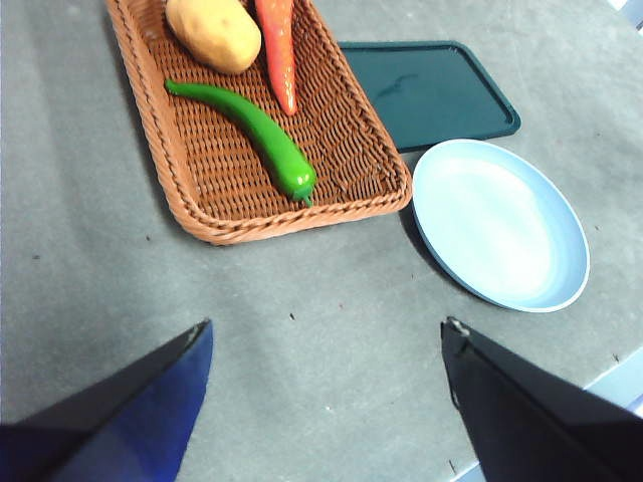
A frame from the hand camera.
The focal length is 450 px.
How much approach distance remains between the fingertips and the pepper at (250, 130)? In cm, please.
About 29.0 centimetres.
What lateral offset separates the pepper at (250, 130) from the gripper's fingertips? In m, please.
Left: 0.067 metres.
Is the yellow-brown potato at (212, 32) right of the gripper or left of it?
Left.
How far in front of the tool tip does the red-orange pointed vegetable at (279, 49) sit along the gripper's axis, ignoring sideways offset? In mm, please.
About 356 millimetres.
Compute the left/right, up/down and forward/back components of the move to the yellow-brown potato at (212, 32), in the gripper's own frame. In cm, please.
Left: 10.1 centimetres, up: 10.1 centimetres and forward: 32.5 centimetres.
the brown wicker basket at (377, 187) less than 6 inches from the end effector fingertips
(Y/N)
N.
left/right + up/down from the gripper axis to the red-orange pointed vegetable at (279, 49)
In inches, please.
Left: 1.8 inches and up: 3.5 inches.
